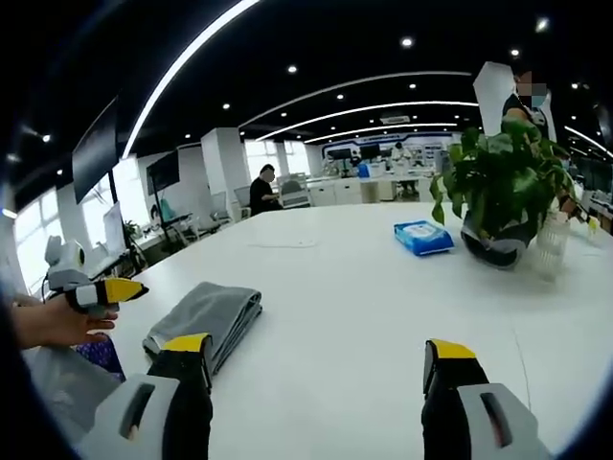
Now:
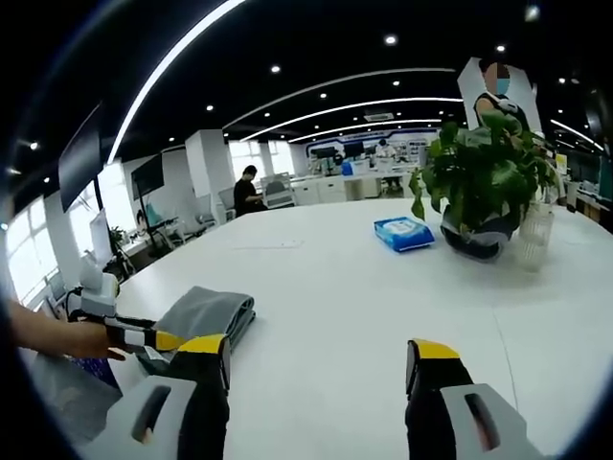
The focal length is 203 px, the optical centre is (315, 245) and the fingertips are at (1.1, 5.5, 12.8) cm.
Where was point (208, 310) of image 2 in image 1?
[215, 303]
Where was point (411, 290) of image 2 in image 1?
[430, 294]
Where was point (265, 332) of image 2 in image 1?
[272, 326]
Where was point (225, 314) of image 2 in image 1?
[233, 308]
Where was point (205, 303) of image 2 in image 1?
[213, 297]
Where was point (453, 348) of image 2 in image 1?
[470, 348]
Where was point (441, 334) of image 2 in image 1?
[457, 337]
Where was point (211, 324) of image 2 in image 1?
[218, 317]
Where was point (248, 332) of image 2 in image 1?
[254, 325]
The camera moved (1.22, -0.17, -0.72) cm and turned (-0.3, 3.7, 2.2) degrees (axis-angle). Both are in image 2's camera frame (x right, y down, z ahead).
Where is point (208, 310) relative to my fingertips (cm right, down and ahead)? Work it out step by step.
Match in image 1: (215, 303)
Lens distortion: too large to triangulate
Estimated depth ≈ 27.8 cm
Right of the camera ≈ -17.0 cm
Down from the camera ≈ 10.3 cm
Offset = (right, down, depth) - fingertips = (-17.0, 10.3, 27.8) - (1.1, 5.5, 12.8) = (-18.1, 4.8, 15.0) cm
Between the fingers? no
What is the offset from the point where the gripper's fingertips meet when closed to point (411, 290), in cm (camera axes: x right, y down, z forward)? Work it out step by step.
Match in image 1: (430, 294)
Lens distortion: too large to triangulate
Estimated depth ≈ 30.5 cm
Right of the camera ≈ 16.1 cm
Down from the camera ≈ 7.6 cm
Offset = (right, down, depth) - fingertips = (16.1, 7.6, 30.5) - (1.1, 5.5, 12.8) = (15.0, 2.1, 17.7) cm
Between the fingers? no
